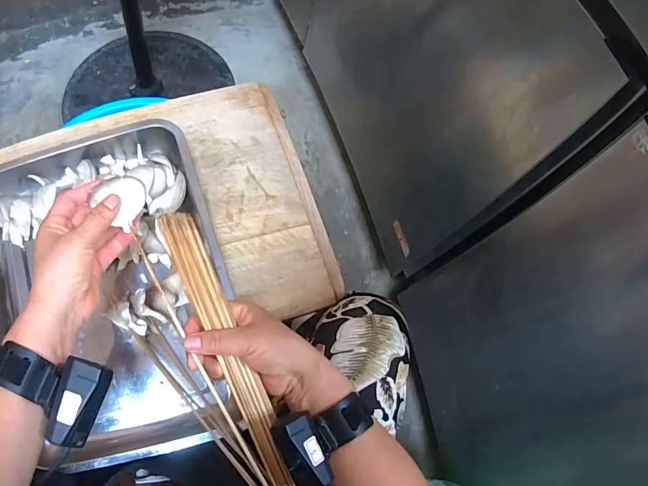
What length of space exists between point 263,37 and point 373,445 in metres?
1.126

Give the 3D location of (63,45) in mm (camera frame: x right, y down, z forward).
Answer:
(-684, -559, 996)

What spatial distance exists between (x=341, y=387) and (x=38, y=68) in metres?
1.125

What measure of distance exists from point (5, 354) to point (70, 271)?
85mm

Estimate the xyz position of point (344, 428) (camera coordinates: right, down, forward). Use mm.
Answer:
(24, 158, 364)

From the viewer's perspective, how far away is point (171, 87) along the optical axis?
3.200ft

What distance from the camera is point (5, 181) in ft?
1.572

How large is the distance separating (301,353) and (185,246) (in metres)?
0.140

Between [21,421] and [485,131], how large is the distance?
54.9 cm

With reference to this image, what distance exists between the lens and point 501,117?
0.473 m

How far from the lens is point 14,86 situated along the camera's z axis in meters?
0.924

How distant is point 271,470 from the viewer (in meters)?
0.364

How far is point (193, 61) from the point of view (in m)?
1.030

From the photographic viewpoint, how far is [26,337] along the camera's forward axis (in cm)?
27.3

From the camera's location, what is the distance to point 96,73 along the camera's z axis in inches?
37.27

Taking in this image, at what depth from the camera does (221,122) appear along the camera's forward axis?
23.63 inches

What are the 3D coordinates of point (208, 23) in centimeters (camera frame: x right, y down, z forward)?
(-29.6, -62.5, 113.1)
